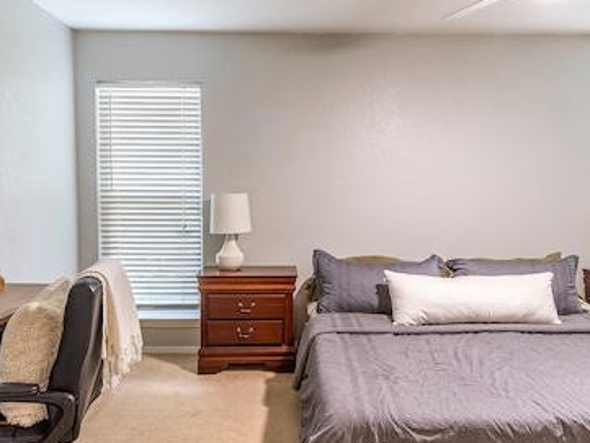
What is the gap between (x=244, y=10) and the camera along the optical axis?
3.70 metres

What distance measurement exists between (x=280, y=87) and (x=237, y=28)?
537 mm

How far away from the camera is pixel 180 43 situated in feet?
14.1

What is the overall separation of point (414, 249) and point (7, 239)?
2865 millimetres

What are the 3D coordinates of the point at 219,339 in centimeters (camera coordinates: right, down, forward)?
(-53, 83, 395)

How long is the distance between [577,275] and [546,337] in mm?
1453

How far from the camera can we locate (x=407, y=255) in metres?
4.40

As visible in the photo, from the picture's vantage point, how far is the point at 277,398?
139 inches

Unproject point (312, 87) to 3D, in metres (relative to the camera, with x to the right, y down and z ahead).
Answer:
(0.14, -1.05, 4.32)

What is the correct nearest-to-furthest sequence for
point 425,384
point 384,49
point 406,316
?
point 425,384 < point 406,316 < point 384,49

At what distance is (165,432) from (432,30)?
3.31 m

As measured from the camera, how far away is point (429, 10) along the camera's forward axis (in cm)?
368

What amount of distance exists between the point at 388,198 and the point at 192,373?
6.47ft

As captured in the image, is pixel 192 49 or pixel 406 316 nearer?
pixel 406 316

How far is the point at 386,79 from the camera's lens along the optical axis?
14.1 ft

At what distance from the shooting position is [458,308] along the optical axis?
3.36m

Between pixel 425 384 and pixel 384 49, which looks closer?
pixel 425 384

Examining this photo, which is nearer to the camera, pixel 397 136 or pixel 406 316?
pixel 406 316

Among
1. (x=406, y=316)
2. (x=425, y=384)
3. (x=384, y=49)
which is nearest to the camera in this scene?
(x=425, y=384)

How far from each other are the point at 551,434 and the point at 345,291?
6.11 feet

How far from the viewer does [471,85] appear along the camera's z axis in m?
4.32

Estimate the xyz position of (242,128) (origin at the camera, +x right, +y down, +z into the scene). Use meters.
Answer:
(-0.41, -0.73, 4.34)

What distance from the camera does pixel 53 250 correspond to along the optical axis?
393 centimetres
